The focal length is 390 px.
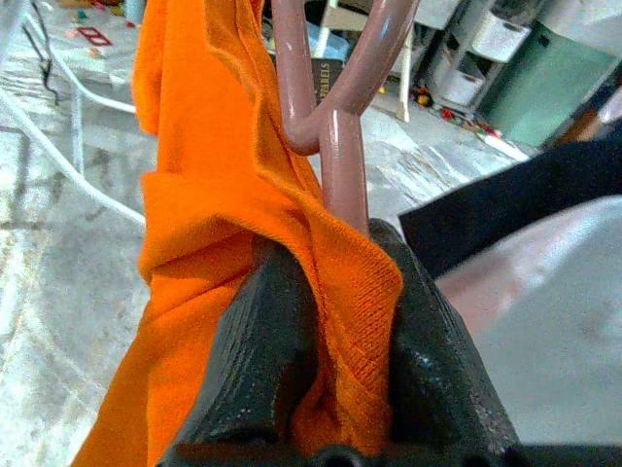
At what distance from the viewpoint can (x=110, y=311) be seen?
0.796 meters

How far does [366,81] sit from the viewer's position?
67mm

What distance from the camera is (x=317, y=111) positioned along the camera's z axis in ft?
0.243

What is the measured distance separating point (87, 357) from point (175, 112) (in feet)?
2.486

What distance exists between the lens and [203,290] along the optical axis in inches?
3.95

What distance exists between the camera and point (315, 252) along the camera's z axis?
0.210ft

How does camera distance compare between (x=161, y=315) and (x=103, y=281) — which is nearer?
(x=161, y=315)

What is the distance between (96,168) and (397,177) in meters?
0.975

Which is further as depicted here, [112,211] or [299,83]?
[112,211]

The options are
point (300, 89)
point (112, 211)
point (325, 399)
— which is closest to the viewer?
point (325, 399)

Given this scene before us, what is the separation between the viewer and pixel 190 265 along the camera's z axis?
0.339 ft

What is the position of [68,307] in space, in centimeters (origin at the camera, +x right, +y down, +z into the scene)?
(-47.7, 15.6, 77.6)

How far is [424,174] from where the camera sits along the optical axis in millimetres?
1523

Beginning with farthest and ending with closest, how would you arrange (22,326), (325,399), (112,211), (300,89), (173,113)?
(112,211)
(22,326)
(173,113)
(300,89)
(325,399)

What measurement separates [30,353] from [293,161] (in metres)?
0.825

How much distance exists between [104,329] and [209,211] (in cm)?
80.5

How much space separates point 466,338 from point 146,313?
0.083 metres

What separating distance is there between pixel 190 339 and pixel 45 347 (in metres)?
0.793

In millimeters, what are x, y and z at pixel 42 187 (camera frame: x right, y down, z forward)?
(-643, -101, 943)

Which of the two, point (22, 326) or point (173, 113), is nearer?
point (173, 113)

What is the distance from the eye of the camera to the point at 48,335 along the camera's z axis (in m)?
0.732

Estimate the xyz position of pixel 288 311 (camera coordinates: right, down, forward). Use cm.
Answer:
(-0.3, 1.2, 5.7)

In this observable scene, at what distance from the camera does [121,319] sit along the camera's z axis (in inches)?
31.19
